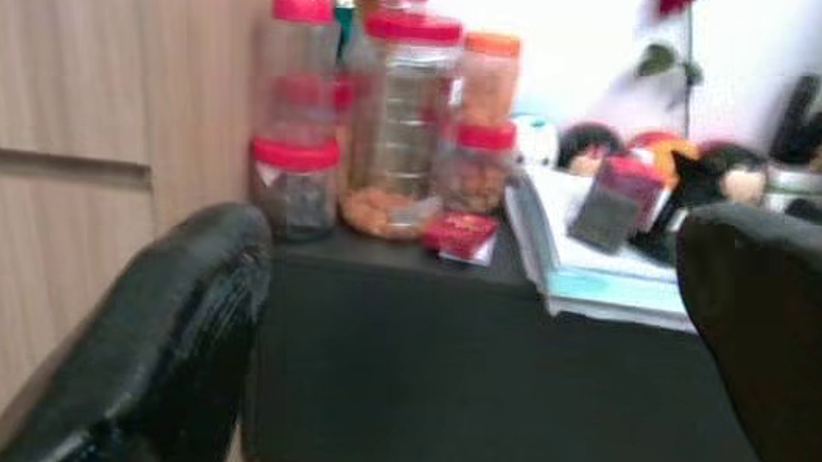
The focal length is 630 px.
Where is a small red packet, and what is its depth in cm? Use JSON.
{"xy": [456, 234], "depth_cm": 73.5}
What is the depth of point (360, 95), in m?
0.738
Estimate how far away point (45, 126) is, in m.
0.482
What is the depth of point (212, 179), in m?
0.590
